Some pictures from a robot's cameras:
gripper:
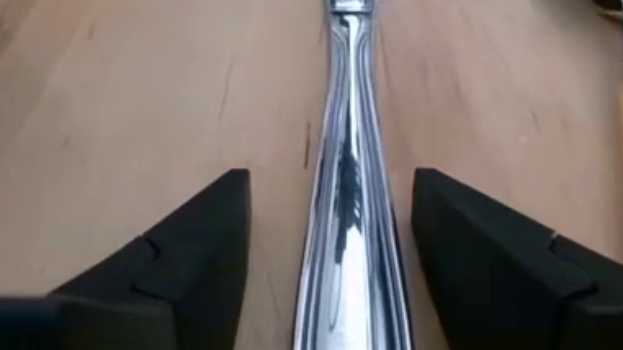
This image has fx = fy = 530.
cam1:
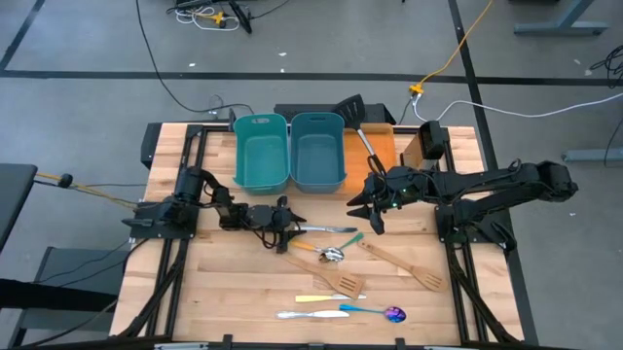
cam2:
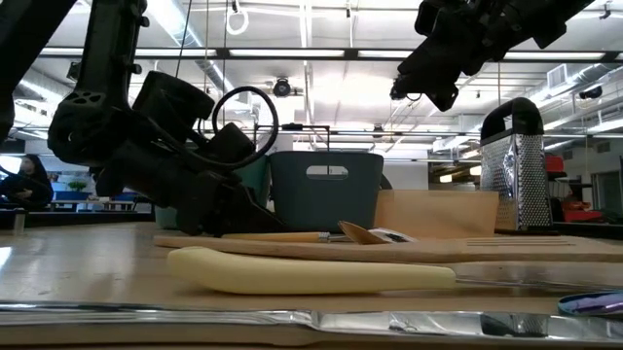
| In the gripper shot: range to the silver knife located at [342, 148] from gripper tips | 1.3 cm |
